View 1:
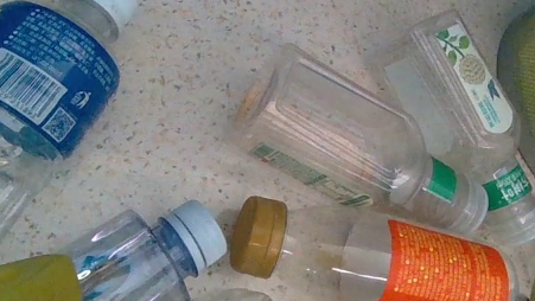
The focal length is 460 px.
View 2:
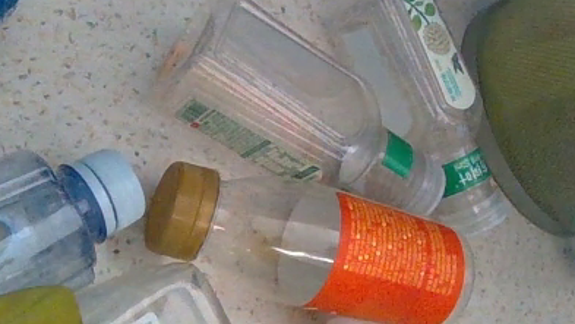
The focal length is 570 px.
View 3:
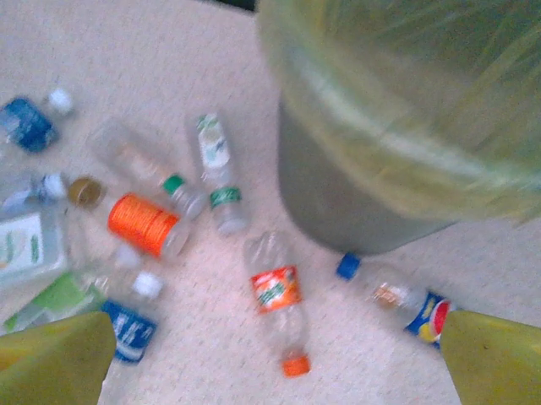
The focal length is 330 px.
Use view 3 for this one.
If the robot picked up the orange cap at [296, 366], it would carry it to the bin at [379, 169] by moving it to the right in the frame.
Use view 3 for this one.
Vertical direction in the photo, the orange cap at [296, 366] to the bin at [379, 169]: up.
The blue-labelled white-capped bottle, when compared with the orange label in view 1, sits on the left.
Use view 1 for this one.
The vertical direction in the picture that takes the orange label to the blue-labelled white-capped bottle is up.
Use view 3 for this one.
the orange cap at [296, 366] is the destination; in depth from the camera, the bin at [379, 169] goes farther
